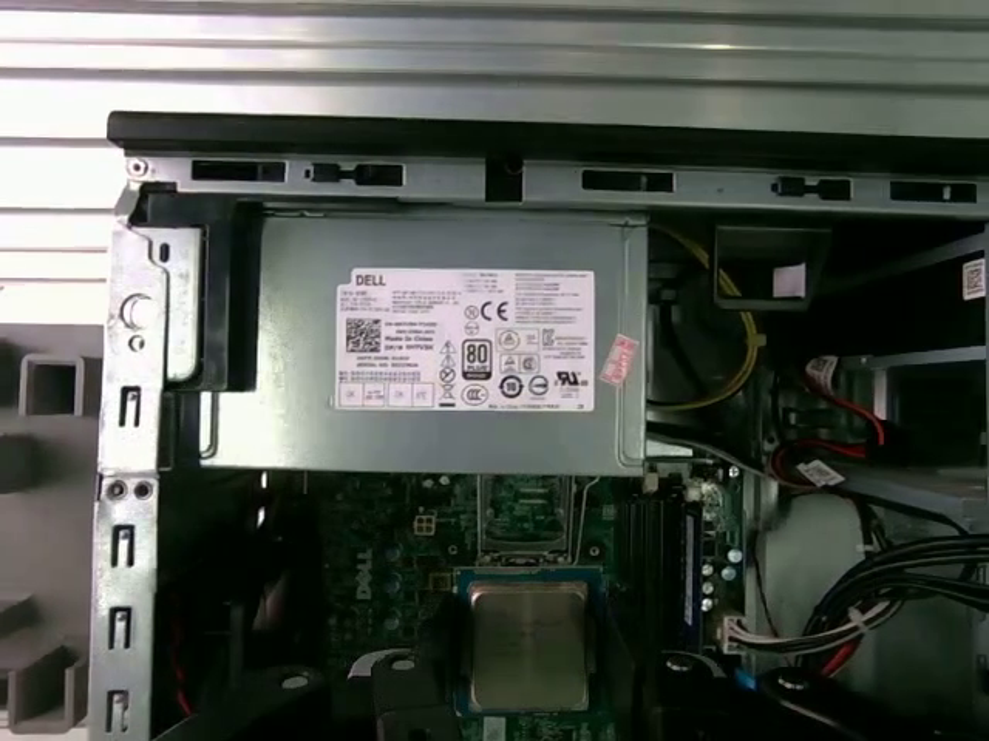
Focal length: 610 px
The cpu is how far from the camera?
A. 1142 mm
B. 295 mm
C. 150 mm
D. 580 mm
C. 150 mm
Work out how long the silver power supply is.
A. 113 mm
B. 52 mm
A. 113 mm
The silver power supply less wide than 40 mm?
A. Yes
B. No
B. No
